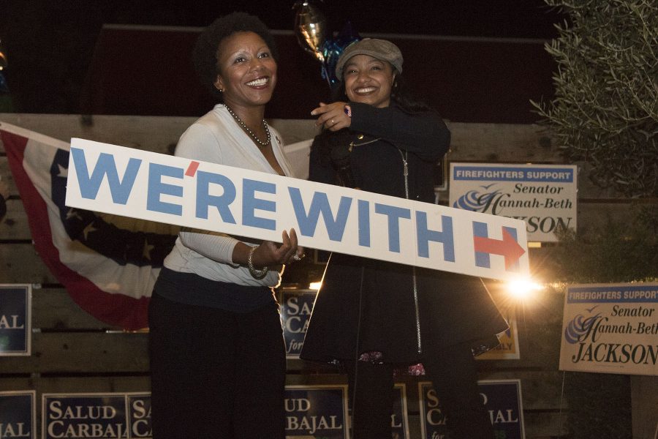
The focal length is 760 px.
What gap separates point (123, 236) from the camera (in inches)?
157

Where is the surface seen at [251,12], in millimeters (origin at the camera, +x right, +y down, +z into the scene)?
(-724, -1927, 7090)

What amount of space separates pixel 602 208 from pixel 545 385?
1045mm

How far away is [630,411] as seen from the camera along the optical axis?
3.63m

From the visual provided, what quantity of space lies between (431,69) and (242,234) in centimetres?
447

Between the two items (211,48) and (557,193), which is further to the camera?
(557,193)

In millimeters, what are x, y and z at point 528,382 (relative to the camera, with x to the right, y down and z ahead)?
(1105, 899, 4215)

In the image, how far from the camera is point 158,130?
4137 mm

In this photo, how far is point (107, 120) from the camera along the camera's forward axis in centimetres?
412

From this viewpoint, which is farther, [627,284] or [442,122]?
[627,284]

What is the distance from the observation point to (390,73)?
244cm

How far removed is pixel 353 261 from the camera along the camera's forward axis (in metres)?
2.30

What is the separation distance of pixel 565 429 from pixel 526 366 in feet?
1.26

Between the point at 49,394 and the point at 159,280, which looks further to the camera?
the point at 49,394

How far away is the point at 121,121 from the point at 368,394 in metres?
2.50

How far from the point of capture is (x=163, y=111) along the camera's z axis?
225 inches

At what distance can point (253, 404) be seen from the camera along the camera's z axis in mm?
2057

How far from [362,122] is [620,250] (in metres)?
2.09

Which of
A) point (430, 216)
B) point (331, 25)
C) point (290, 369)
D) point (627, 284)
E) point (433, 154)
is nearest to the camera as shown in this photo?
point (430, 216)

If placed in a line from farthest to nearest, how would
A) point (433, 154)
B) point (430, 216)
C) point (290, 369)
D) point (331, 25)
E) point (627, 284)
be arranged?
point (331, 25), point (290, 369), point (627, 284), point (433, 154), point (430, 216)

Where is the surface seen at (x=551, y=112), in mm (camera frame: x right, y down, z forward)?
(1078, -519, 3693)

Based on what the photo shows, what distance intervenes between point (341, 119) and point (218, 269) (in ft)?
1.71

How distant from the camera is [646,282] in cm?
338
